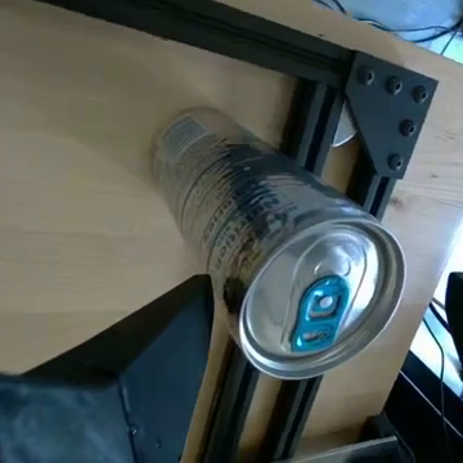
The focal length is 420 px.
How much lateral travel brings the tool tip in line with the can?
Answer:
left by 0.011 m
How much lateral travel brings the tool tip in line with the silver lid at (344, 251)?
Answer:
right by 0.005 m
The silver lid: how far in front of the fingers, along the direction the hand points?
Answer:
0.012 m
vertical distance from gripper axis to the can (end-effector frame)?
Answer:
up by 0.015 m
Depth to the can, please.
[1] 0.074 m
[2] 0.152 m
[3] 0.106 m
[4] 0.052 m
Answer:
3
